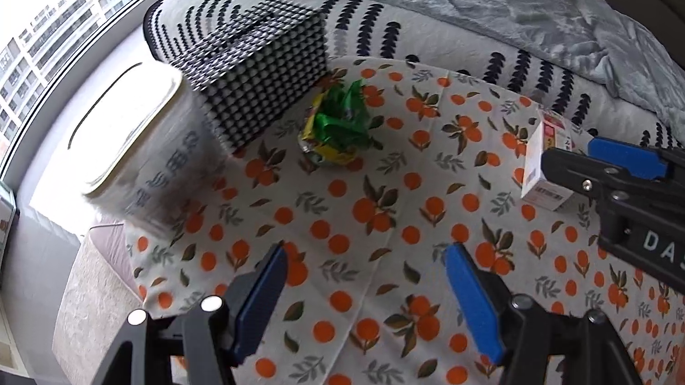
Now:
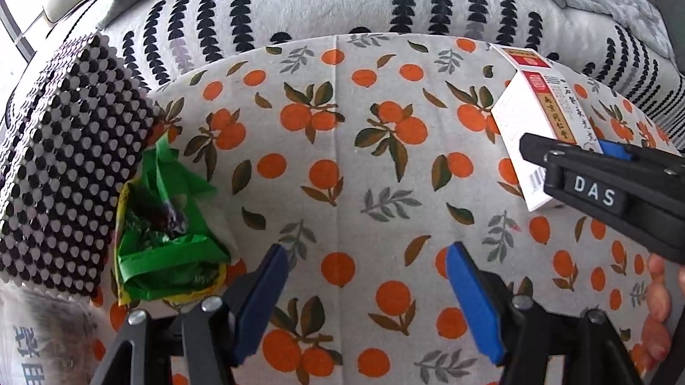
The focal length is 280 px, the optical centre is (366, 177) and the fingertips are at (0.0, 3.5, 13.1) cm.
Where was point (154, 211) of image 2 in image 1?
[335, 111]
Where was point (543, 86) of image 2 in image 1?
[552, 131]
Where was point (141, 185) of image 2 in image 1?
[332, 98]
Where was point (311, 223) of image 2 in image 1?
[406, 155]
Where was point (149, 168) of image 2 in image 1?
[339, 92]
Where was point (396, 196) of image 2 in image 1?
[454, 160]
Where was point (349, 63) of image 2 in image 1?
[451, 88]
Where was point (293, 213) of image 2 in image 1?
[399, 147]
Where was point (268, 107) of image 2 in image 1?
[400, 94]
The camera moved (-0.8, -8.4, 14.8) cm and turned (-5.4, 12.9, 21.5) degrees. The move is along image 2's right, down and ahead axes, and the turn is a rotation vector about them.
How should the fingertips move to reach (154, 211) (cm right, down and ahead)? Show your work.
Same point in image 1: (335, 111)
Lens distortion: too large to triangulate
Depth by eye ≈ 11.9 cm
Right of the camera ≈ -11.5 cm
Down from the camera ≈ 1.8 cm
From the fingertips = (right, down, depth) − fingertips = (-11.5, 1.8, 11.9) − (0.0, 3.5, 13.1) = (-11.5, -1.7, -1.2) cm
Between the fingers? no
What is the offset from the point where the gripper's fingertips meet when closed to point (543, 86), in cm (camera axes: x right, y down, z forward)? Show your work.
Same point in image 1: (552, 131)
Lens distortion: too large to triangulate
Depth by eye ≈ 15.9 cm
Right of the camera ≈ 12.3 cm
Down from the camera ≈ -6.3 cm
From the fingertips = (right, down, depth) − fingertips = (12.3, -6.3, 15.9) − (0.0, 3.5, 13.1) = (12.3, -9.8, 2.8) cm
Between the fingers? no
